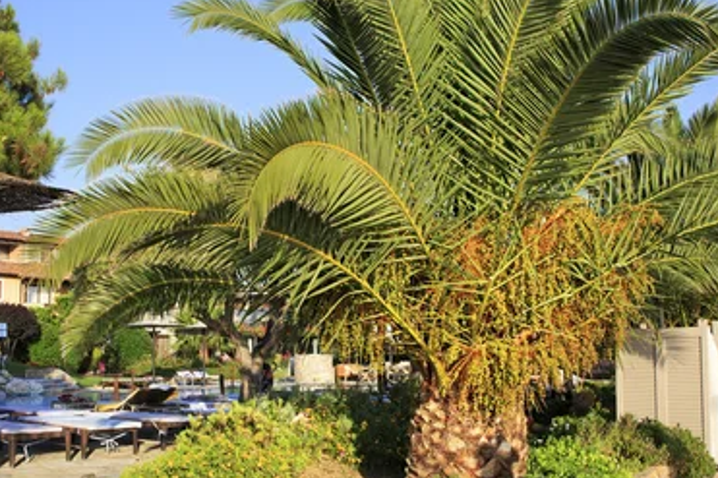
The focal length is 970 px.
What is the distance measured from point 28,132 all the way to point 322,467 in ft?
14.7

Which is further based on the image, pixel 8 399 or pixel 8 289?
pixel 8 289

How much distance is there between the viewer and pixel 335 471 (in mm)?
9433

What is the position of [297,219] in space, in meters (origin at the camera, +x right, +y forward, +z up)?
(-0.47, 7.42, 0.15)

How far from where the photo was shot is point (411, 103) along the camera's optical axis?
319 inches

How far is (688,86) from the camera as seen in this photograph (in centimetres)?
821

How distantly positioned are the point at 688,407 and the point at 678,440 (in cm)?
108

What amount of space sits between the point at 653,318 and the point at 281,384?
18538 mm

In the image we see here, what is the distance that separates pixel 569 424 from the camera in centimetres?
1057

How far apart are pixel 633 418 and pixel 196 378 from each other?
67.5 feet

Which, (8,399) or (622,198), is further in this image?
(8,399)

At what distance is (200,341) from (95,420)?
32102mm

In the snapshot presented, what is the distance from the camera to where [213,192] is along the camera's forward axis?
7.40m

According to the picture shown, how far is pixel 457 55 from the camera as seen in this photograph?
8098 millimetres

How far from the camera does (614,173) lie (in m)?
8.74

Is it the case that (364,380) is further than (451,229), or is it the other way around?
(364,380)

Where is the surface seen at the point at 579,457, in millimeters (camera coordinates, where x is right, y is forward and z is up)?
(1865, 8222, -1850)

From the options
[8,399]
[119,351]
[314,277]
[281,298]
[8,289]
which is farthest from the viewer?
[8,289]

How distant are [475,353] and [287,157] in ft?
7.79

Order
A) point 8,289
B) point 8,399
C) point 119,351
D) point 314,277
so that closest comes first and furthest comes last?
point 314,277 < point 8,399 < point 119,351 < point 8,289

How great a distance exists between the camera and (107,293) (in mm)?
8639

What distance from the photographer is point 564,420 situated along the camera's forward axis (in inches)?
417

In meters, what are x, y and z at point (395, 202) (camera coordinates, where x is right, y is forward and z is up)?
(0.27, 7.13, 0.27)
